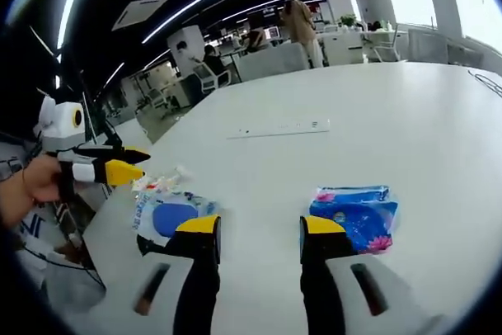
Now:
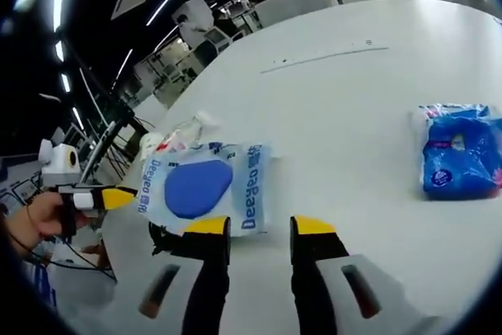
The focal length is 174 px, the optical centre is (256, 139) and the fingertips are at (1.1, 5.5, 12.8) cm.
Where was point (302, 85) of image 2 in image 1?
[253, 159]
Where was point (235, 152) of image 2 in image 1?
[200, 202]
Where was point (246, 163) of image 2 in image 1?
[206, 211]
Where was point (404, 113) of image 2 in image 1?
[312, 191]
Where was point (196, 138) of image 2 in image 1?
[175, 184]
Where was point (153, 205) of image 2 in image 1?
[144, 226]
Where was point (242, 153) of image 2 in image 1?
[205, 204]
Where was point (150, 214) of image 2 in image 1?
[140, 231]
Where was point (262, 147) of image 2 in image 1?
[215, 203]
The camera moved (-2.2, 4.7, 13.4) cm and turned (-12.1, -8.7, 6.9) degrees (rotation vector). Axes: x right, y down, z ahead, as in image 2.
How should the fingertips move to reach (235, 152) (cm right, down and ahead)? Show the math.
In image 1: (200, 202)
Lens distortion: too large to triangulate
Depth ≈ 20.5 cm
Right of the camera = (x - centre x) × depth / focal length = (235 - 256) × 20.5 / 174 = -2.5 cm
Down from the camera = (y - centre y) × depth / focal length = (152 - 139) × 20.5 / 174 = 1.5 cm
Offset = (right, down, depth) - fingertips = (-2.5, 1.5, 20.5) - (1.1, 5.5, 12.8) = (-3.6, -4.0, 7.7) cm
Would closing now pinch that exact spot? no
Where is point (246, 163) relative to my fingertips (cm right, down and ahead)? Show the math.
In image 1: (206, 211)
Lens distortion: too large to triangulate
Depth ≈ 18.1 cm
Right of the camera = (x - centre x) × depth / focal length = (246 - 256) × 18.1 / 174 = -1.0 cm
Down from the camera = (y - centre y) × depth / focal length = (163 - 139) × 18.1 / 174 = 2.5 cm
Offset = (right, down, depth) - fingertips = (-1.0, 2.5, 18.1) - (1.1, 5.5, 12.8) = (-2.1, -3.0, 5.3) cm
Would closing now pinch that exact spot? no
